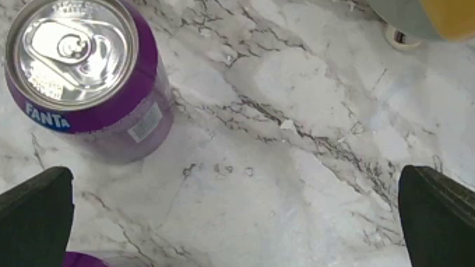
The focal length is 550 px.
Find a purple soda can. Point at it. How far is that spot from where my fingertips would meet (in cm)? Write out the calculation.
Where the fingertips would meet: at (235, 176), depth ≈ 14.9 cm
Purple soda can: at (83, 63), depth ≈ 22.3 cm
Forward = object depth - fingertip depth = 22.3 - 14.9 = 7.4 cm
Right of the fingertips ≈ -6.5 cm
Down from the fingertips ≈ -3.7 cm
Total distance = √(forward² + right² + down²) = √(7.4² + (-6.5)² + (-3.7)²) = 10.5 cm
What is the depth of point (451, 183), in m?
0.127
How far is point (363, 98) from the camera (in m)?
0.346
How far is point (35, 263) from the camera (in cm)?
12.2
